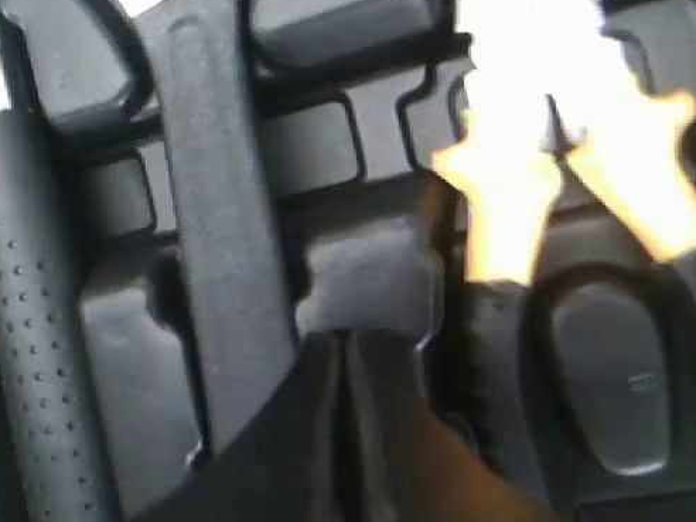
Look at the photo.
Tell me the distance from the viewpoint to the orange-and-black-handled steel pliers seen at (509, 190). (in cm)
The depth is 12.1 centimetres.
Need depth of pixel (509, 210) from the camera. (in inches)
Around 4.8 inches.
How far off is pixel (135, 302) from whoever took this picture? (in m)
Maybe 0.146 metres.
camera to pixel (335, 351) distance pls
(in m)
Looks like 0.109 metres.
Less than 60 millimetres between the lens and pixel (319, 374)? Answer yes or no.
no
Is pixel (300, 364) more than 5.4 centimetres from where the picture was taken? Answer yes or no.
yes
